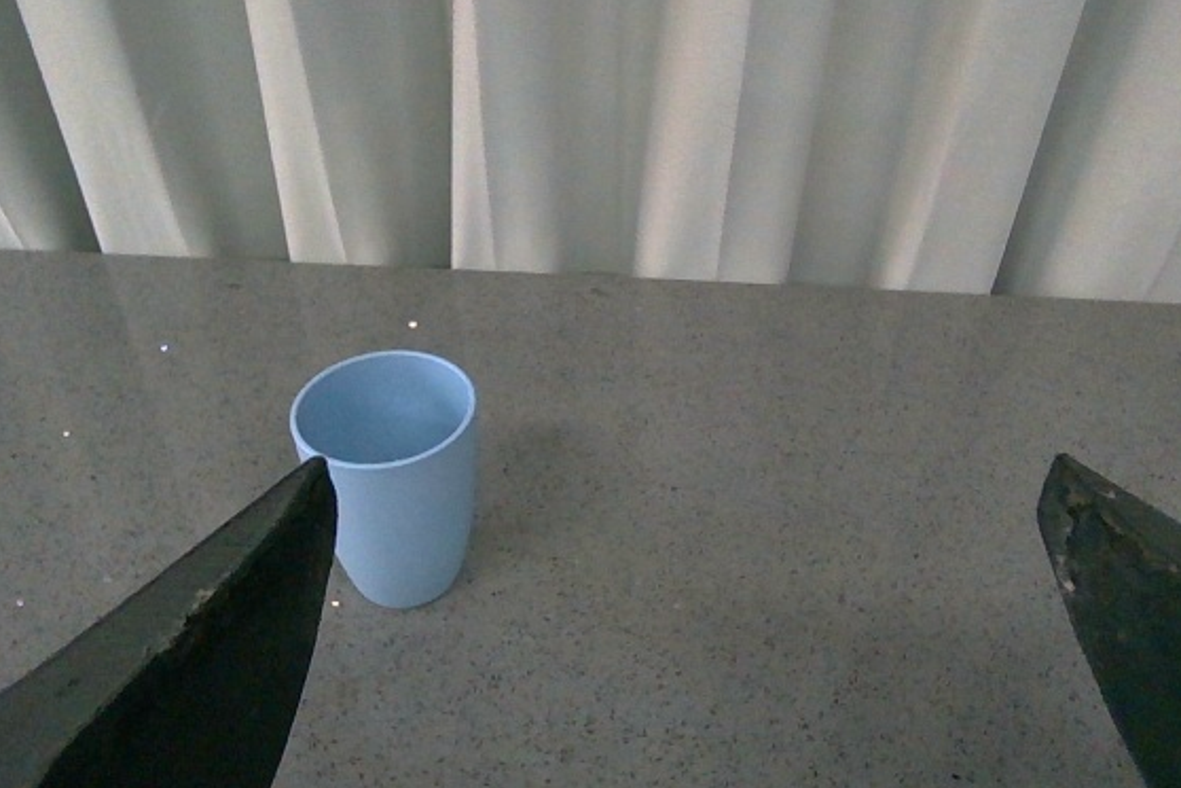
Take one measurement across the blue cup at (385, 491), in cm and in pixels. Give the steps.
Real size ≈ 12.0 cm
Edges: (381, 352), (389, 607)
Apparent size = √((389 − 381)² + (607 − 352)²) = 255 px
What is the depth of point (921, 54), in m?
0.596
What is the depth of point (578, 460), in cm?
50.2
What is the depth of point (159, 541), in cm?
43.7
